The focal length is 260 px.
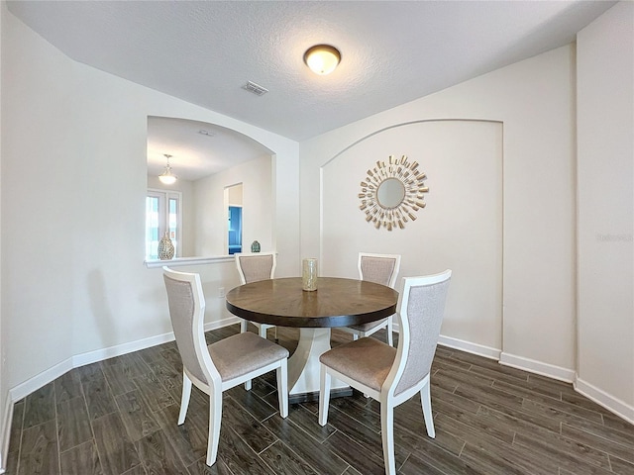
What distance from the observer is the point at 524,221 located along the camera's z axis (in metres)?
2.18

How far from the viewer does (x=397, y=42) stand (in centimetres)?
194

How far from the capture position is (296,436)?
4.75 ft

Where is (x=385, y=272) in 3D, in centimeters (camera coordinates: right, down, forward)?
(66, 34, 248)

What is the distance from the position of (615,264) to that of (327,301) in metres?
1.90

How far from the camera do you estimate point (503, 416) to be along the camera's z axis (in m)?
1.62

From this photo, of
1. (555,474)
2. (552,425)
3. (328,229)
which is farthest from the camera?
(328,229)

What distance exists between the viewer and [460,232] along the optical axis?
2.58m

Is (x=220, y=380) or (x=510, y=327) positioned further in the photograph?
(x=510, y=327)

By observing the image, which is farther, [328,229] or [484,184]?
[328,229]

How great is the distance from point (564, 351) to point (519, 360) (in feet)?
1.03

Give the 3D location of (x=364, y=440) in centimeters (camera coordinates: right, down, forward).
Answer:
(26, 112, 142)

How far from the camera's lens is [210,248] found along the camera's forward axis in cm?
614

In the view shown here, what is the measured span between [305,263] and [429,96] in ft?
7.35

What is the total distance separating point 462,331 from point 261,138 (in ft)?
11.1

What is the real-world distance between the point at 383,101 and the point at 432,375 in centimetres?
273

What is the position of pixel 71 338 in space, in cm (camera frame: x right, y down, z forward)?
(-210, 87, 221)

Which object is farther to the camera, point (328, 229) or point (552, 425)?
point (328, 229)

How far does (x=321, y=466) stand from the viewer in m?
1.27

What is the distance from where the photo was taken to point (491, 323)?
2.40 metres

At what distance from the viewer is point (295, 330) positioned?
116 inches

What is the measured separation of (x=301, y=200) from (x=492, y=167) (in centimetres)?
251

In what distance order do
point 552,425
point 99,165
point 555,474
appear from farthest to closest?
point 99,165 > point 552,425 > point 555,474
